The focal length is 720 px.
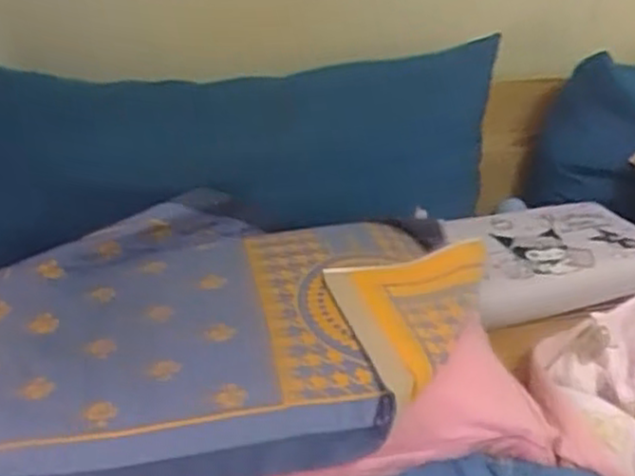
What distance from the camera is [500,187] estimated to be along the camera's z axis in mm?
1457

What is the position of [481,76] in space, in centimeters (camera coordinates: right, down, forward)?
(27.9, -27.5, 124.4)

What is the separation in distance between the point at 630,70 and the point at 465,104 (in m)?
0.32

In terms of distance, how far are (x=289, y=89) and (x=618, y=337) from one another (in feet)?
1.91

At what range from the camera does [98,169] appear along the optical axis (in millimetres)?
1158

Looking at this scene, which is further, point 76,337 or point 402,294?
point 402,294

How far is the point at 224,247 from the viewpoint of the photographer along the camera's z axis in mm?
1017

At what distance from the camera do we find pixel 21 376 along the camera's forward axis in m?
0.81

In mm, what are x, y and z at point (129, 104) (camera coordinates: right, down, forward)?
(-297, -211, 1125)

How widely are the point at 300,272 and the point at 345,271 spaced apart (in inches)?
2.36

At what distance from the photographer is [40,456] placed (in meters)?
0.74

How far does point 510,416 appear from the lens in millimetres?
834

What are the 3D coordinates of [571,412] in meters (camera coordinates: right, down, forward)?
(0.308, 0.212, 0.894)

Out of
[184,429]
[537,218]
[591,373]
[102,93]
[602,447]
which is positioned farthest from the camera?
[537,218]

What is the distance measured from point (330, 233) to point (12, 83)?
0.53m

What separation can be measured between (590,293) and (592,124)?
1.349 feet

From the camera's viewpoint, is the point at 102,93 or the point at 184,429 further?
the point at 102,93

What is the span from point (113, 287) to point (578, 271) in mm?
683

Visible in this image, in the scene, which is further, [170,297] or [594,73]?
[594,73]

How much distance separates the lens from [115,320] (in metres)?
0.88

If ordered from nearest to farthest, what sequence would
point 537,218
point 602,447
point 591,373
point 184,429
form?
point 184,429 → point 602,447 → point 591,373 → point 537,218

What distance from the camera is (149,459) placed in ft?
2.49

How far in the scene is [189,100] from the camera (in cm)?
114.4
